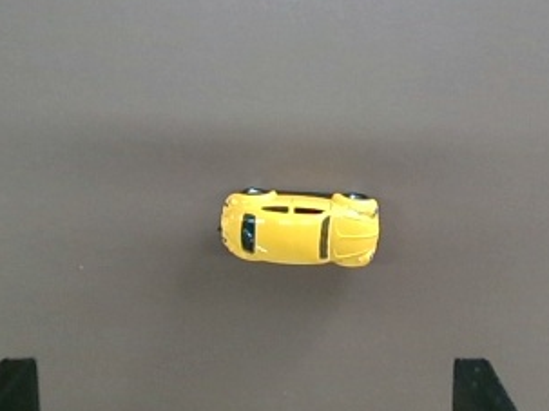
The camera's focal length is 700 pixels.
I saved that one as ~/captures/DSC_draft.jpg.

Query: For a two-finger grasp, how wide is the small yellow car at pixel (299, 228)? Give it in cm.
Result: 4.7
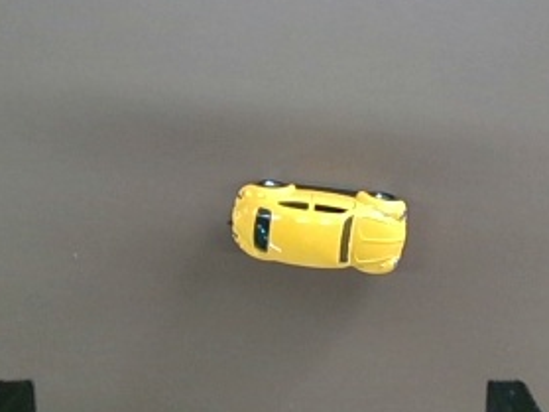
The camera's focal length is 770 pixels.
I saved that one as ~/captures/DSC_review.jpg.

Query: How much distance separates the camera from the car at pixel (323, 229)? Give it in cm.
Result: 44.0
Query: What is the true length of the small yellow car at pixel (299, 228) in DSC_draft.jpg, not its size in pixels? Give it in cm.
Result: 10.5
